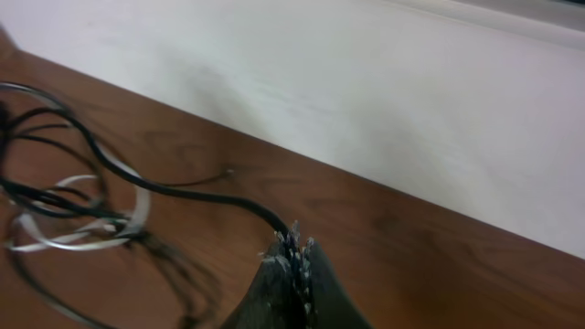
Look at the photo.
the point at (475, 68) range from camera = 0.387 m.
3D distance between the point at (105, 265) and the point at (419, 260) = 0.547 m.
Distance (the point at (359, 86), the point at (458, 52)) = 0.144 m.
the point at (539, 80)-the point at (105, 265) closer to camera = The point at (539, 80).
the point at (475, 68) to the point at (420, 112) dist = 0.100 m.
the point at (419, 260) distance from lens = 0.536 m.
